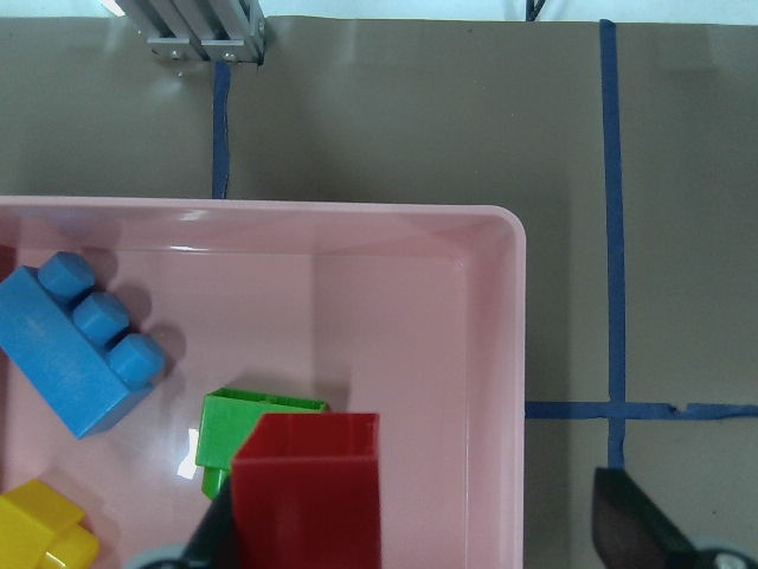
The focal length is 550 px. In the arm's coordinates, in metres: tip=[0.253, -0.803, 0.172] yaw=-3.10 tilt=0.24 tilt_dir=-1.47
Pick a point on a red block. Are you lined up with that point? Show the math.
Red block: pixel (307, 493)
Where the gripper would land: (408, 418)
Error right in the picture: about -0.027 m
Error up in the picture: about 0.007 m, after correcting for the viewing angle (in raw pixels, the point is below the landing spot)
Picture right, in the arm's axes = (cos(yaw), sin(yaw)) = (cos(-3.10), sin(-3.10)) = (-0.999, -0.042)
Picture up, in the arm's axes = (-sin(yaw), cos(yaw)) = (0.042, -0.999)
Move = error right * picture right + error up * picture up = -0.027 * (-0.999, -0.042) + 0.007 * (0.042, -0.999) = (0.027, -0.006) m
New position = tip + move = (0.253, -0.803) + (0.027, -0.006) = (0.280, -0.809) m
Length of the move = sqrt(0.027^2 + (-0.006)^2) = 0.028 m
Lined up (within 0.02 m)? 0.028 >= 0.02, so no
